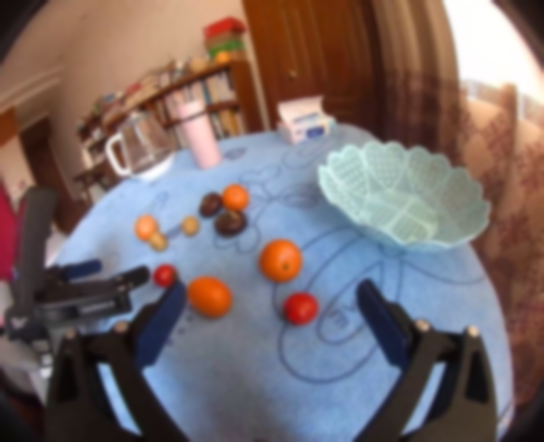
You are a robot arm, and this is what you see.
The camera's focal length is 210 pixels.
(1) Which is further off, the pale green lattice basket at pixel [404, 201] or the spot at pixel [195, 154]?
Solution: The spot at pixel [195, 154].
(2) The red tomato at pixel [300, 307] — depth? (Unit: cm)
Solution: 14.8 cm.
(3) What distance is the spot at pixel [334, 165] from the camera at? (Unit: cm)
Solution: 25.8 cm.
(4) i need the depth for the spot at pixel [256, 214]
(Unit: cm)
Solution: 28.4 cm.
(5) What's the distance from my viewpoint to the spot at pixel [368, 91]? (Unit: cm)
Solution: 98.6 cm.
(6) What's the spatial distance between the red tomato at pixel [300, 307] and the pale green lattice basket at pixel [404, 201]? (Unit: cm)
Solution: 20.4 cm.
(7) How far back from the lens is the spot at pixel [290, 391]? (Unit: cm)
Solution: 10.9 cm.
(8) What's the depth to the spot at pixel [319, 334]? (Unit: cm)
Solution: 14.4 cm.
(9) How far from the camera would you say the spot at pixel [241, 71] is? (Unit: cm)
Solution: 102.0 cm.
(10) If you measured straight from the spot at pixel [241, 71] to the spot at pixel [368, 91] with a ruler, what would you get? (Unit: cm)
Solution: 77.9 cm.
